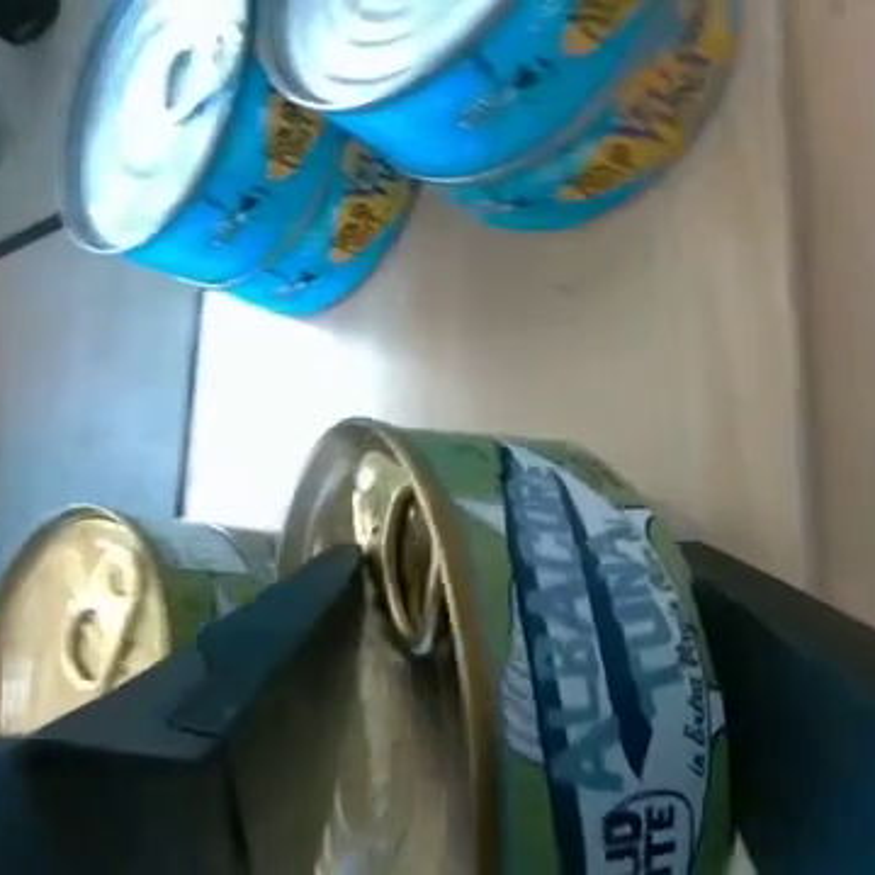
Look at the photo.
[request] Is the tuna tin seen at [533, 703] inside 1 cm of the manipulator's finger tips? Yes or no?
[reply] No
